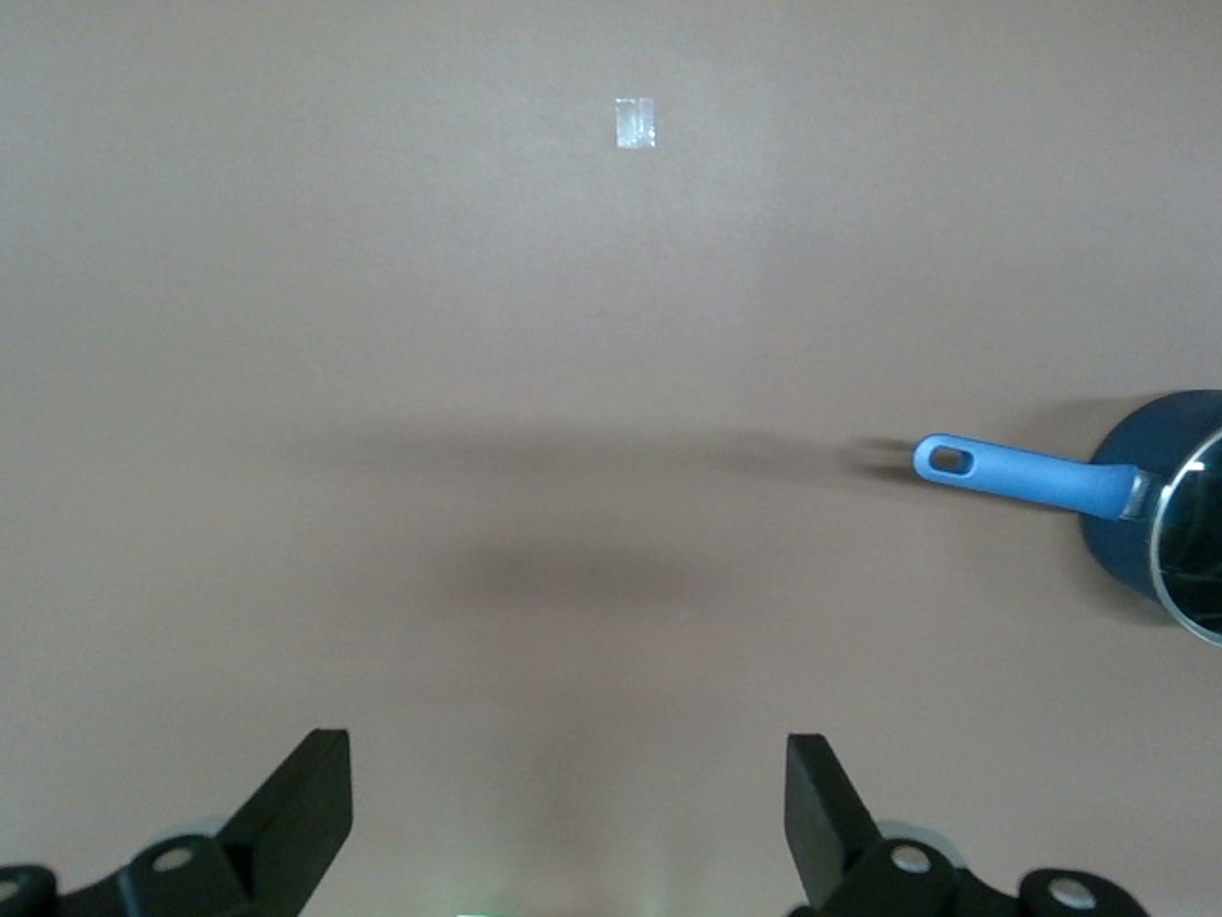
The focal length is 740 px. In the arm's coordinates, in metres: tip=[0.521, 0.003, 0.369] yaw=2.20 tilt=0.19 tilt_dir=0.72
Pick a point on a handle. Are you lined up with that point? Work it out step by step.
Handle: pixel (948, 459)
Going straight down, the gripper lands at: (592, 412)
Error right in the image ≈ 0.217 m
Error up in the image ≈ -0.017 m
Image right, in the arm's axes = (cos(yaw), sin(yaw)) = (cos(2.20), sin(2.20)) = (-0.589, 0.808)
Image up, in the arm's axes = (-sin(yaw), cos(yaw)) = (-0.808, -0.589)
Move = error right * image right + error up * image up = 0.217 * (-0.589, 0.808) + (-0.017) * (-0.808, -0.589) = (-0.114, 0.185) m
Target = tip + move = (0.521, 0.003) + (-0.114, 0.185) = (0.407, 0.188) m
Length of the move = sqrt((-0.114)^2 + 0.185^2) = 0.217 m
Lined up (within 0.02 m)? 0.217 >= 0.02, so no
